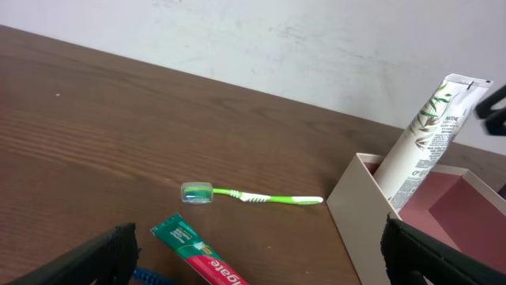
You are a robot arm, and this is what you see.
* **TCP advance needed to reach the green toothbrush at 198,191:** 17.9 cm
* **the green toothbrush at 198,191 lateral offset from jaws:** left by 6.8 cm
* **lateral move to align with the box at 454,209:** right by 28.8 cm
* **forward distance from fingertips along the gripper's axis to the box at 454,209:** 21.8 cm
* **axial distance tip to the red-green toothpaste tube at 172,230:** 12.2 cm
* **the red-green toothpaste tube at 172,230 side relative to gripper (left/right):** left
